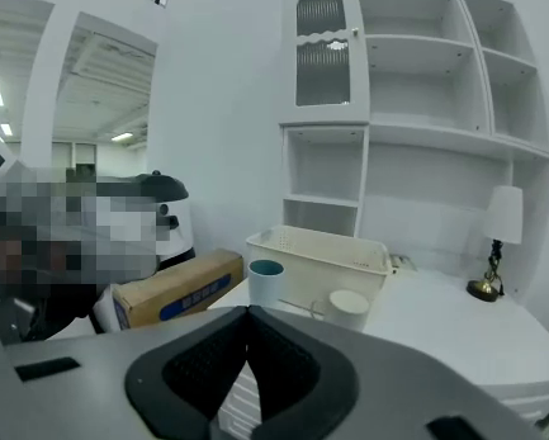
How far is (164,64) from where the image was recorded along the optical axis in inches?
46.15

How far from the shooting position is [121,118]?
129.14 inches

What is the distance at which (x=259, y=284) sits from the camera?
379mm

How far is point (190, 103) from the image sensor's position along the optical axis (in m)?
1.11

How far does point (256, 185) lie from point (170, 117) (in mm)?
929

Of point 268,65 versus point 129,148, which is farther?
point 129,148

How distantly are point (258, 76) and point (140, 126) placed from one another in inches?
174.96

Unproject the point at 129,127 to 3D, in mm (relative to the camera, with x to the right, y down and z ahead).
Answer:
(-3530, -2309, 3660)

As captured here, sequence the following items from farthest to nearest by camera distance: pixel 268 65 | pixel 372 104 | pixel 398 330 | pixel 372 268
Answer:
1. pixel 268 65
2. pixel 372 104
3. pixel 372 268
4. pixel 398 330

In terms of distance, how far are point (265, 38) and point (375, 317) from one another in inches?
53.24

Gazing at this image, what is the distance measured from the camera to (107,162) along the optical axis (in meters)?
4.08

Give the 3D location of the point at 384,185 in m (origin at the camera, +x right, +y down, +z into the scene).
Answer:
(0.468, -0.141, 0.757)

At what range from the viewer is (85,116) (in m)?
2.67

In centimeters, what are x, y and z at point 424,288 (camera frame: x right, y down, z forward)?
(51.7, 23.4, 56.1)

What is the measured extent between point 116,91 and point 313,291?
3989 mm

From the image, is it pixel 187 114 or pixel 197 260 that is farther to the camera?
pixel 187 114

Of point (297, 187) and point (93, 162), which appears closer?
point (297, 187)

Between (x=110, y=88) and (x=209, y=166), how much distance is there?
2.98 meters

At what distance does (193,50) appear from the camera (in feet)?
3.39

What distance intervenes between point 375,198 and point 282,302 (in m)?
0.59

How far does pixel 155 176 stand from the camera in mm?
767

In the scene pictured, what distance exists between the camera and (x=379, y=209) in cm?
77.9

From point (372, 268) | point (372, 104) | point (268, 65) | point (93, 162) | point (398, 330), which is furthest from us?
point (93, 162)
